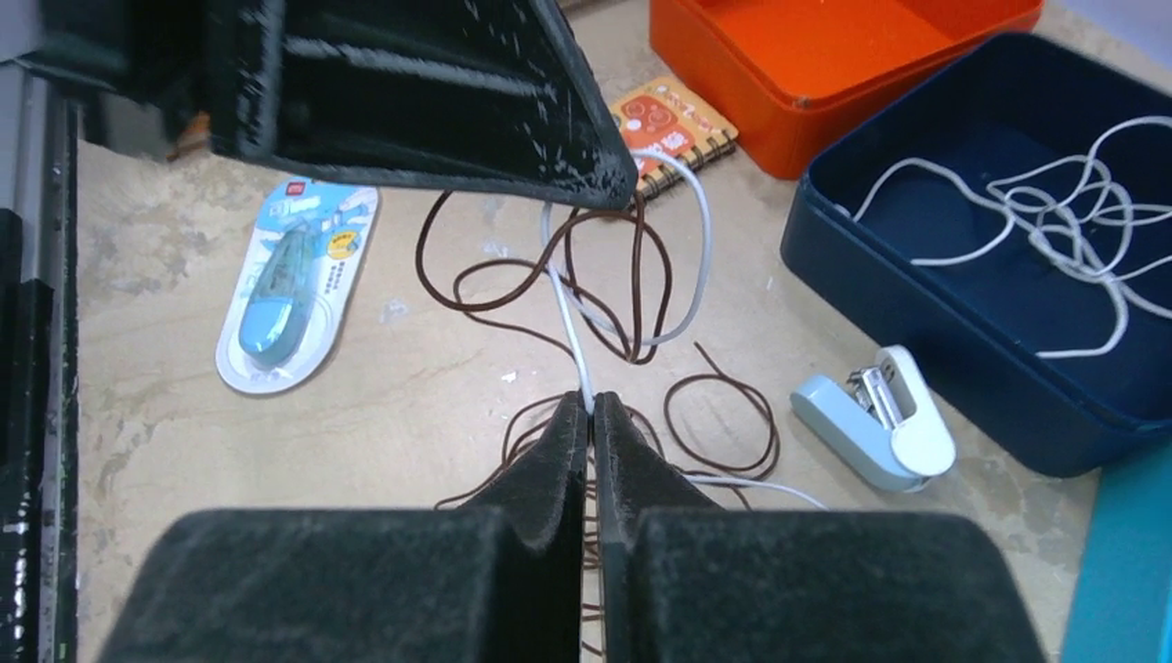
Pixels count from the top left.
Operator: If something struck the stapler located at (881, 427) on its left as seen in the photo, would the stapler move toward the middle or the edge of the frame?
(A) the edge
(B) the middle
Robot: A
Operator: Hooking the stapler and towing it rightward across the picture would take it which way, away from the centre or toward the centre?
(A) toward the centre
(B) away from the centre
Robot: B
